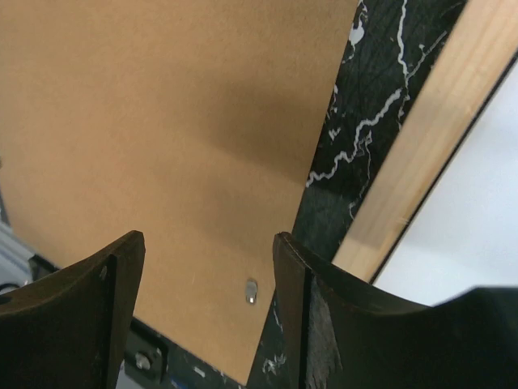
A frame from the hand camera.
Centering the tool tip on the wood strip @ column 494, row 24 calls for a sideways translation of 9 centimeters to the right.
